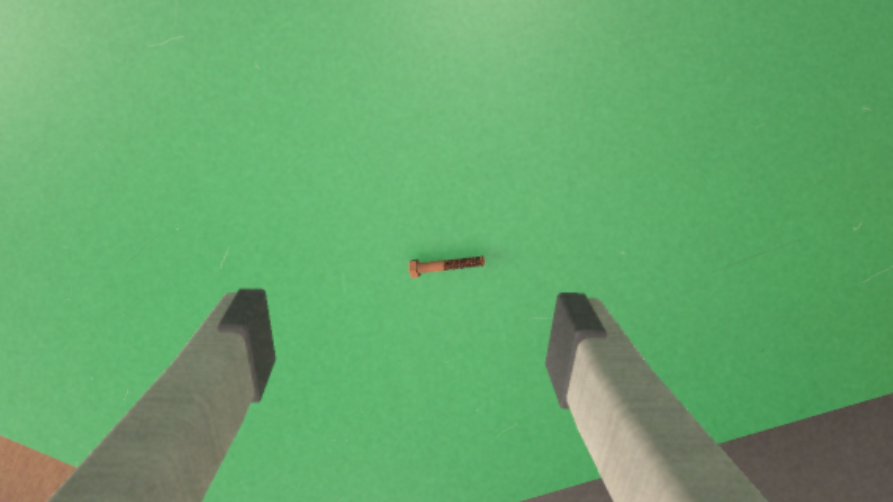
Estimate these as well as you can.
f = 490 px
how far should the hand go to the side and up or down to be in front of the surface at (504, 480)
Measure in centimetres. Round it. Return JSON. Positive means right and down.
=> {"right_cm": 7, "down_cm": 25}
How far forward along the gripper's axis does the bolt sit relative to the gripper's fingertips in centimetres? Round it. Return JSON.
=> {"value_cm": 10}
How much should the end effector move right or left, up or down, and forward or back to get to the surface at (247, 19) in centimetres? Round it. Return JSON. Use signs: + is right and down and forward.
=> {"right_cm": -6, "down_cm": -6, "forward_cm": 9}
